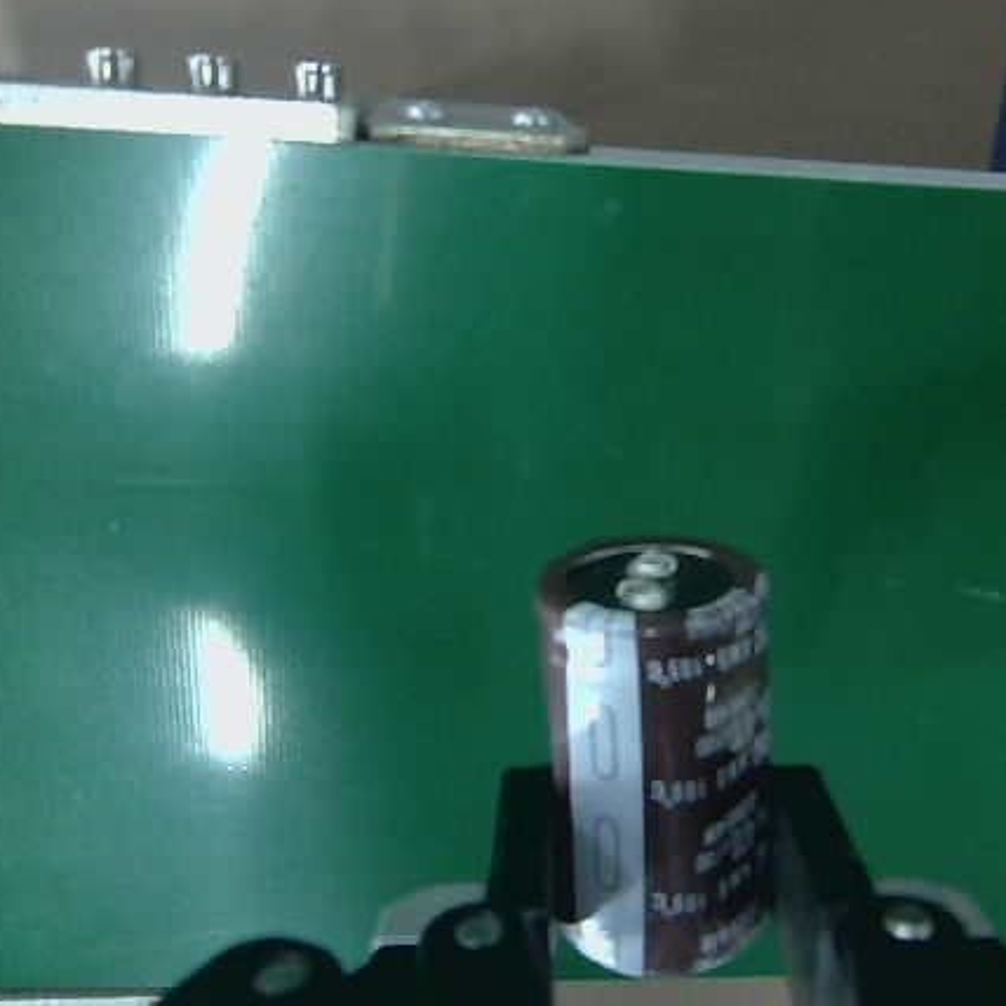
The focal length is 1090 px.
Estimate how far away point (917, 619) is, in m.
0.189
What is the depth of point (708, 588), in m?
0.136
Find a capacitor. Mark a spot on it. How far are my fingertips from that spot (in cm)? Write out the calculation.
Where the fingertips would meet: at (657, 836), depth ≈ 16.0 cm
Capacitor: at (652, 624), depth ≈ 12.8 cm
Forward = object depth - fingertip depth = 12.8 - 16.0 = -3.2 cm
Right of the fingertips ≈ -0.3 cm
Down from the fingertips ≈ -3.7 cm
Straight-line distance = √(forward² + right² + down²) = √((-3.2)² + (-0.3)² + (-3.7)²) = 4.9 cm
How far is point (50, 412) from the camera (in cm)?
16.3
